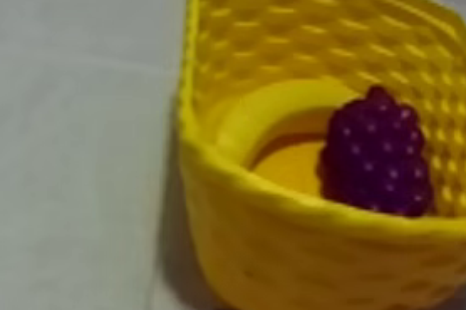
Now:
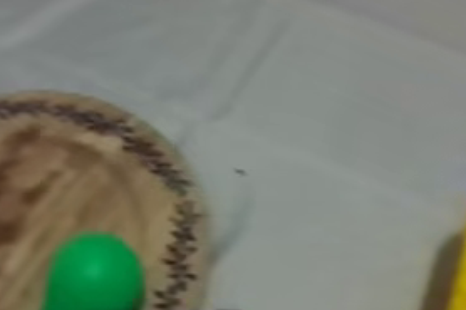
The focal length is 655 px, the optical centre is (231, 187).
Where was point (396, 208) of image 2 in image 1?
[117, 71]
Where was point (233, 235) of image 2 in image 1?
out of view
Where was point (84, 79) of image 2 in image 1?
out of view
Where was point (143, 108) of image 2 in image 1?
out of view
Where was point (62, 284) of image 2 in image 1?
out of view
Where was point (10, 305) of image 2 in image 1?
out of view
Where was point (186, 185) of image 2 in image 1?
out of view
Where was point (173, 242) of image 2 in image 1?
out of view
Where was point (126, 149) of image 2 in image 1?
out of view
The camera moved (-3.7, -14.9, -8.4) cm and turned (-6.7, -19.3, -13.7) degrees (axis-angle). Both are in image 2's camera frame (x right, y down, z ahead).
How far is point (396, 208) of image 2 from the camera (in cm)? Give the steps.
Same point in image 1: (117, 71)
Lens distortion: small
Without the rotation = (117, 71) rotated by (6.7, 19.3, 13.7) degrees = (379, -9)
Shift in y = -9 - 208 = -217 px
Pixels from centre = -9 - 187 = -196 px
Depth = (focal length · move down - pixels from centre · move ahead) / shift = (655 · (-14.9) - (-196) · (-8.4)) / (-217) = (-9759.5 - 1646.4) / (-217) = -11405.9 / (-217) = 52.6 cm
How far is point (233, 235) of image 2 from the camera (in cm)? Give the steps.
Same point in image 1: out of view, so can't triangulate
Estimated depth ≈ 49.2 cm
